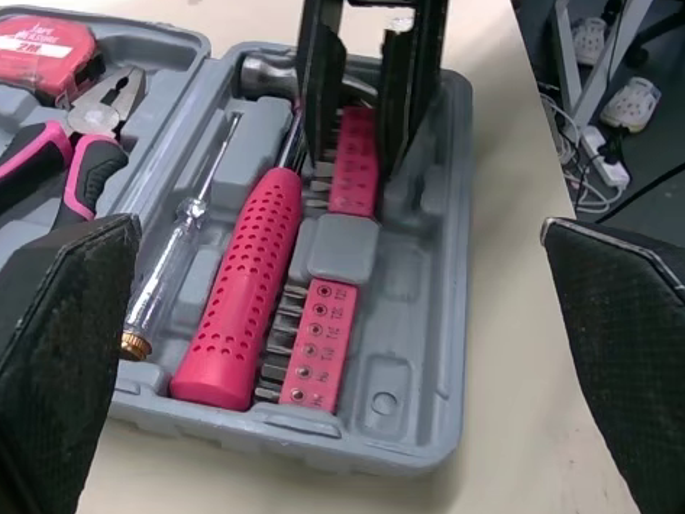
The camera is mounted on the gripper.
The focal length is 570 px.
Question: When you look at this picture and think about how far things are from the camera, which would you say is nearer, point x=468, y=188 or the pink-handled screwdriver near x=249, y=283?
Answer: the pink-handled screwdriver near x=249, y=283

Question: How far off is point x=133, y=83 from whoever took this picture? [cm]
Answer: 26.2cm

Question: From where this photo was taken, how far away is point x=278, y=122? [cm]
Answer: 24.6cm

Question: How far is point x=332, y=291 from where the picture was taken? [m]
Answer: 0.185m

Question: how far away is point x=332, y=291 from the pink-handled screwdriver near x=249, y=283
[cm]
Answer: 2.7cm

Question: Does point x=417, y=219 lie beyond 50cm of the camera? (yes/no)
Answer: no

